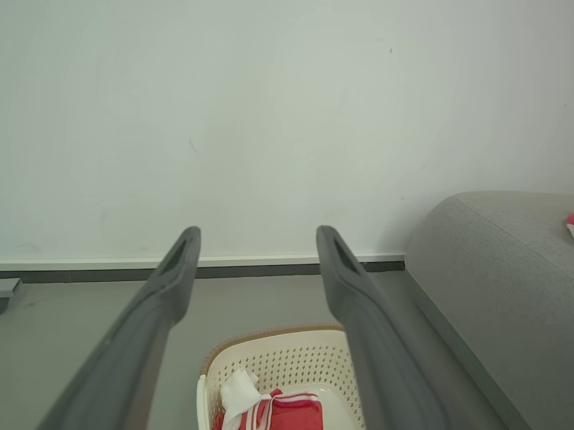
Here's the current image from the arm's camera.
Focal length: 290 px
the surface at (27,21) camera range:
42.1 cm
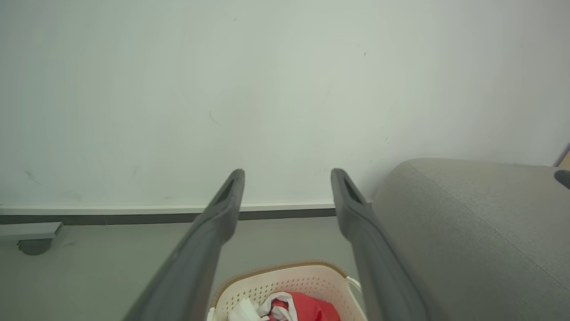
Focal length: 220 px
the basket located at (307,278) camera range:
50.1 cm
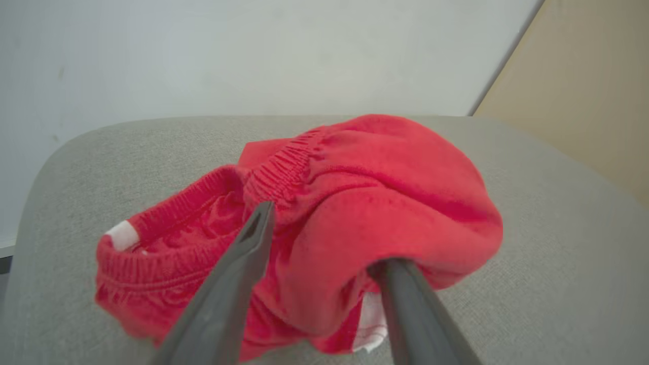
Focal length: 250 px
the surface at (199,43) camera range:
33.7 cm
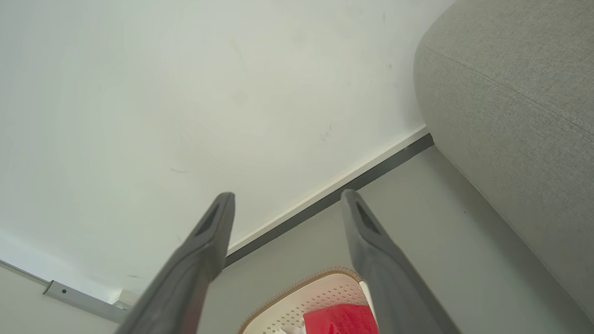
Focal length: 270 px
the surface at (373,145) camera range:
65.9 cm
